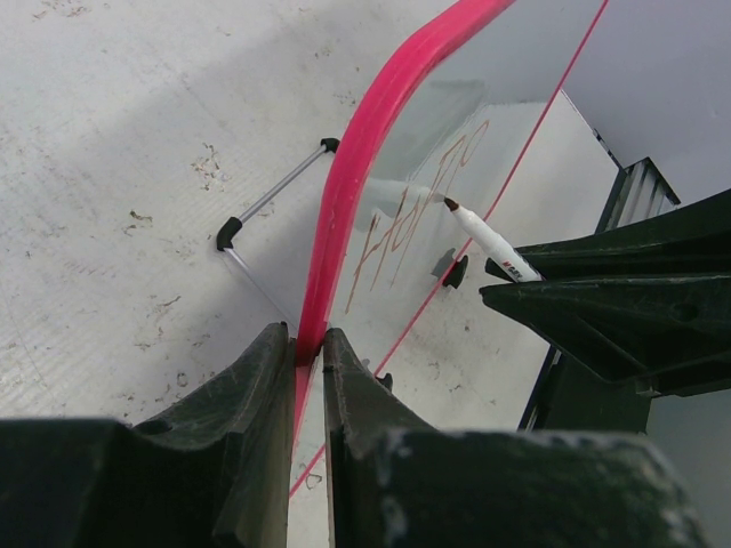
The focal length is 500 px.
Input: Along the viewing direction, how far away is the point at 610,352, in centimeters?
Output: roughly 25.1 centimeters
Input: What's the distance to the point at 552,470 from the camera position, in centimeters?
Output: roughly 3.3 centimeters
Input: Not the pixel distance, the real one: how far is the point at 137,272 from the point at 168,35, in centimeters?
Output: roughly 19.0 centimeters
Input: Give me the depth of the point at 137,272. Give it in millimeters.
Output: roughly 300 millimeters
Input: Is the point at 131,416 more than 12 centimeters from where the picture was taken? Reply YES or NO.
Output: YES
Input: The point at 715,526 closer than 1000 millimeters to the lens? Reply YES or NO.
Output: YES
